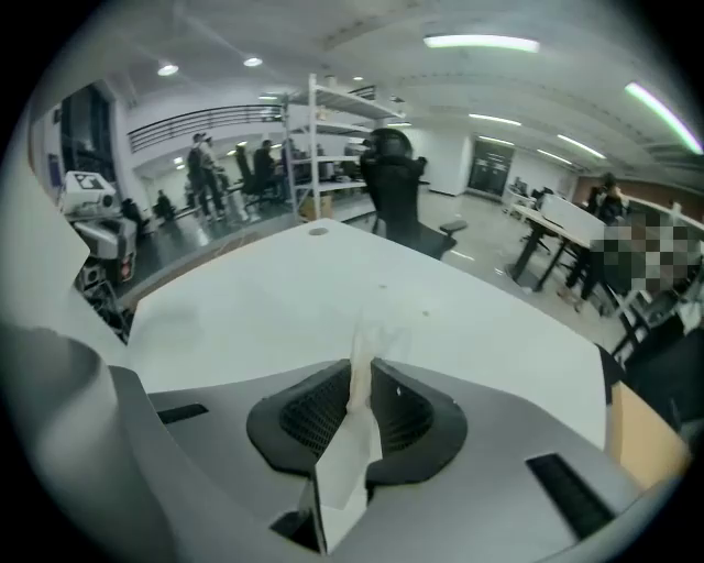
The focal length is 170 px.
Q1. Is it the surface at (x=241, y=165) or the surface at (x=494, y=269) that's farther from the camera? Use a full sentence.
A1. For the surface at (x=241, y=165) versus the surface at (x=494, y=269), the deeper object is the surface at (x=241, y=165).

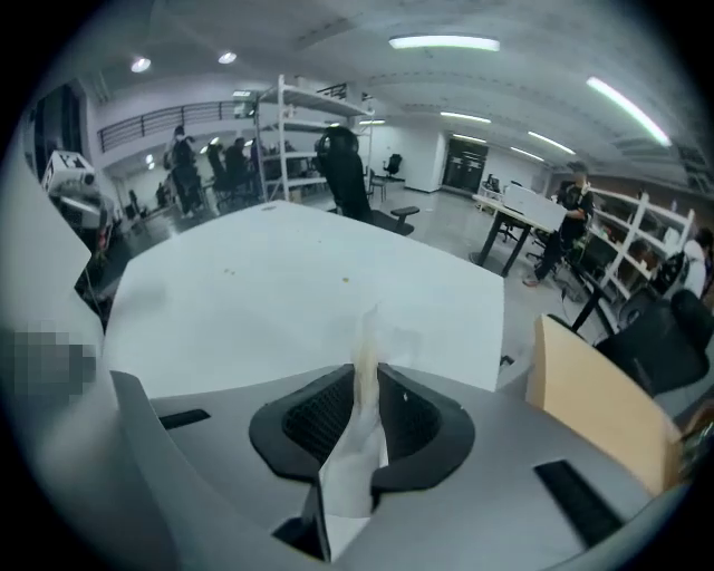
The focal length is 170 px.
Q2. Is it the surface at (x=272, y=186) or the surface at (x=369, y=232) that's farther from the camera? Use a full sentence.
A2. For the surface at (x=272, y=186) versus the surface at (x=369, y=232), the deeper object is the surface at (x=272, y=186).

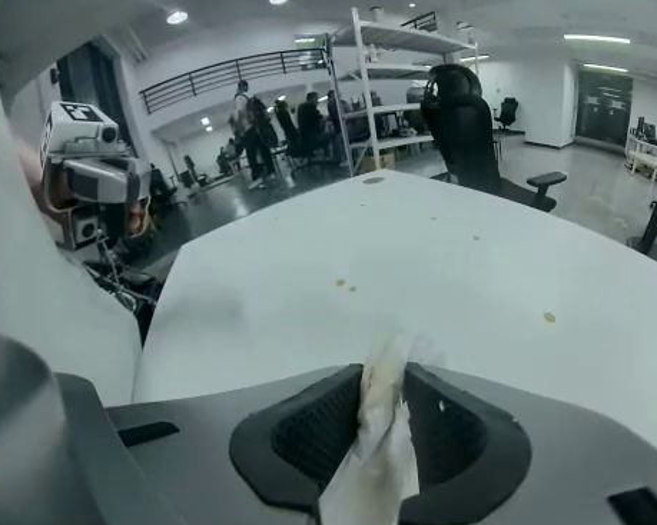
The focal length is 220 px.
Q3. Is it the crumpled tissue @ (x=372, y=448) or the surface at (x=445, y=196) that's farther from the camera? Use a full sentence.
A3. For the crumpled tissue @ (x=372, y=448) versus the surface at (x=445, y=196), the deeper object is the surface at (x=445, y=196).

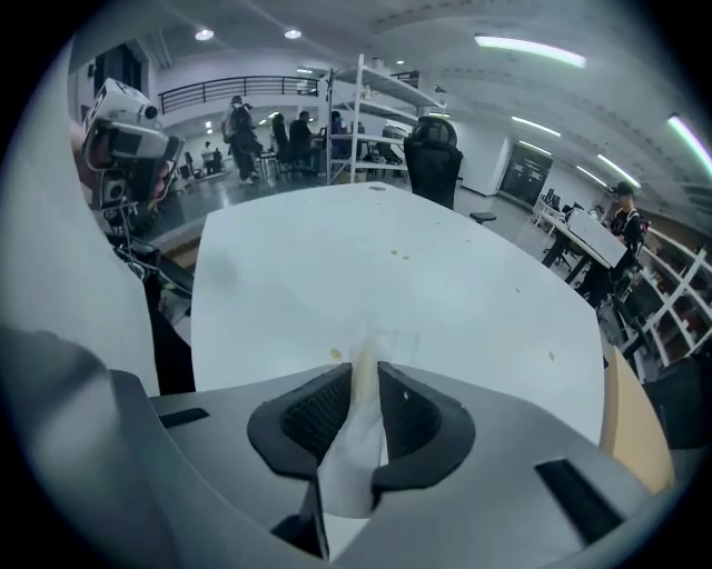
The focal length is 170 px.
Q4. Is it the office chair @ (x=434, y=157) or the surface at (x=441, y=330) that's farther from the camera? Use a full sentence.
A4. For the office chair @ (x=434, y=157) versus the surface at (x=441, y=330), the deeper object is the office chair @ (x=434, y=157).

